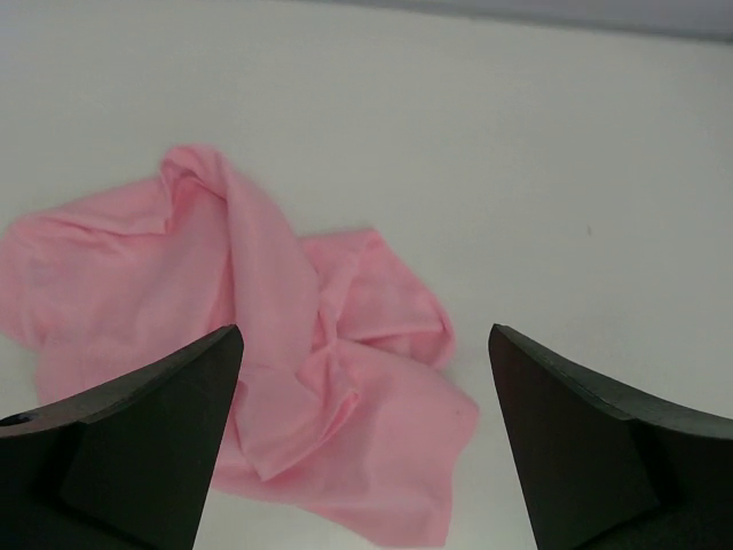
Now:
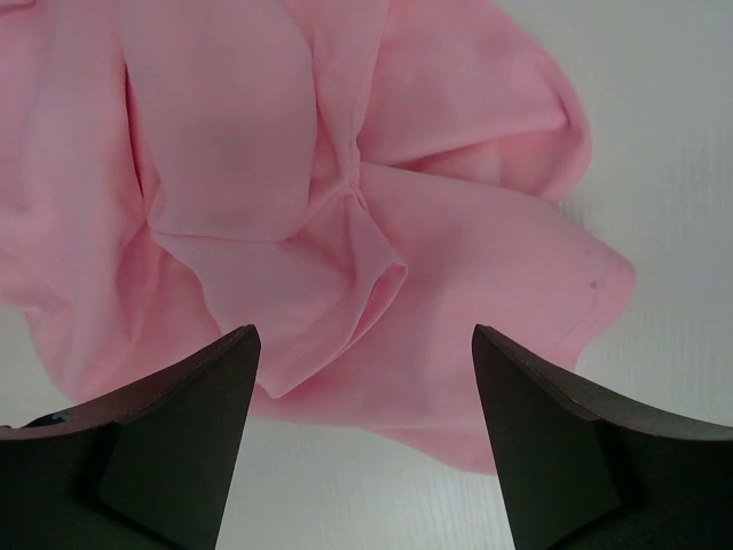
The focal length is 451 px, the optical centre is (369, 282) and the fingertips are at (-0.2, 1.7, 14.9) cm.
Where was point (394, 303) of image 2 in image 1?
[350, 417]
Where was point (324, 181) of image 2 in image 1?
[318, 346]
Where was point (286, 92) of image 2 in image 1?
[306, 298]
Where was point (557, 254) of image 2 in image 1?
[438, 396]
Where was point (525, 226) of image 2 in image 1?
[422, 379]
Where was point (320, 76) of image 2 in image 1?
[321, 292]
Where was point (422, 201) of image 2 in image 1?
[369, 361]
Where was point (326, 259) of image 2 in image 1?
[311, 390]
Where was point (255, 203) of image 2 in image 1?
[282, 352]
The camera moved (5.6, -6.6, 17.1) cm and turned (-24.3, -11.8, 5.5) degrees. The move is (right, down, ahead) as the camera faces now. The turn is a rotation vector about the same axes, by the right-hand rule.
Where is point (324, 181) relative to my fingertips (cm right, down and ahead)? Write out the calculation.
Same point in image 1: (318, 346)
Lens distortion: small
Without the rotation = (318, 346) rotated by (24.3, 11.8, -5.5) degrees = (409, 151)
Disparity in x = 409 - 324 = 85 px
Pixels from centre = 409 - 369 = 40 px
Depth = (focal length * move right - pixels from centre * move ahead) / disparity = (451 * 5.6 - 40 * 17.1) / 85 = (2525.6 - 684) / 85 = 1841.6 / 85 = 21.7 cm
Right of the camera = (x - centre x) * depth / focal length = (324 - 369) * 21.7 / 451 = -2.2 cm
Down from the camera = (y - centre y) * depth / focal length = (181 - 282) * 21.7 / 451 = -4.9 cm
Offset = (right, down, depth) - fingertips = (-2.2, -4.9, 21.7) - (-0.2, 1.7, 14.9) = (-2.0, -6.6, 6.8) cm
Between the fingers? no
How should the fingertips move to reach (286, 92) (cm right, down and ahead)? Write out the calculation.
Same point in image 1: (306, 298)
Lens distortion: small
Without the rotation = (306, 298) rotated by (24.3, 11.8, -5.5) degrees = (392, 100)
Disparity in x = 392 - 286 = 106 px
Pixels from centre = 392 - 369 = 23 px
Depth = (focal length * move right - pixels from centre * move ahead) / disparity = (451 * 5.6 - 23 * 17.1) / 106 = (2525.6 - 393.3) / 106 = 2132.3 / 106 = 20.1 cm
Right of the camera = (x - centre x) * depth / focal length = (286 - 369) * 20.1 / 451 = -3.7 cm
Down from the camera = (y - centre y) * depth / focal length = (92 - 282) * 20.1 / 451 = -8.5 cm
Offset = (right, down, depth) - fingertips = (-3.7, -8.5, 20.1) - (-0.2, 1.7, 14.9) = (-3.5, -10.2, 5.2) cm
Between the fingers? no
